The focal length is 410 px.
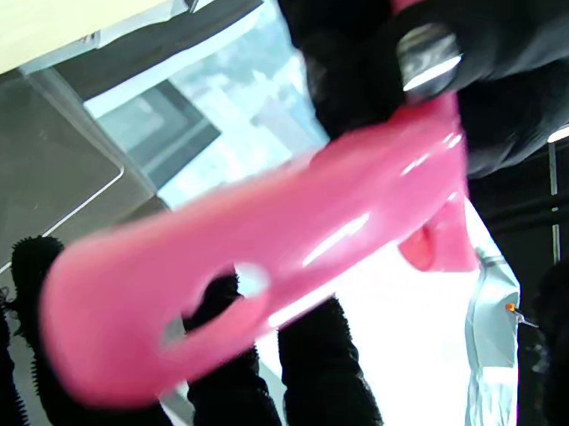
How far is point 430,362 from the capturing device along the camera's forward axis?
2.652 ft

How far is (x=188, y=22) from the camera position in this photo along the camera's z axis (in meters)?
0.740

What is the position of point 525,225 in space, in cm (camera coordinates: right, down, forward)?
(186.3, 9.9, 324.8)

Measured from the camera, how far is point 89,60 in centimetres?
56.8

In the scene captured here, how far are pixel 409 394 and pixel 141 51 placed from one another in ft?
2.418

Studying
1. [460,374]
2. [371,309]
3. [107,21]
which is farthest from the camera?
[460,374]

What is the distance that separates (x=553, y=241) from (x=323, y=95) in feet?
11.648

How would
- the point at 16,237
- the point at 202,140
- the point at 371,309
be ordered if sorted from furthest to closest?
the point at 371,309
the point at 202,140
the point at 16,237

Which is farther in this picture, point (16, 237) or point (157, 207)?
point (157, 207)

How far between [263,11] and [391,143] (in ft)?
3.027

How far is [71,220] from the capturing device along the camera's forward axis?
46.1 centimetres

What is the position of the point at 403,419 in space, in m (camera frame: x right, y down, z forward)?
(0.204, 0.356, 0.699)

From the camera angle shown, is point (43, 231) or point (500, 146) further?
point (43, 231)

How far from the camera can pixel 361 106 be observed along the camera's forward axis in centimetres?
10.2

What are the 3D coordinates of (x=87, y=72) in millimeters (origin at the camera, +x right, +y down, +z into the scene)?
(-273, -195, 559)

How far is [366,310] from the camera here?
0.725 metres

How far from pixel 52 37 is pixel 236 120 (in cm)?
33.9

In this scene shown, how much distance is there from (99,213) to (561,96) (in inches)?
18.59

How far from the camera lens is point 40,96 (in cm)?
49.6

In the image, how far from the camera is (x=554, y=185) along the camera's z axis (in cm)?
333.3

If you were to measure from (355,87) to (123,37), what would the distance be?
636mm

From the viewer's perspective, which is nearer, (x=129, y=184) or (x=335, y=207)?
(x=335, y=207)

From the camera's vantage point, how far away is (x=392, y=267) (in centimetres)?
84.0
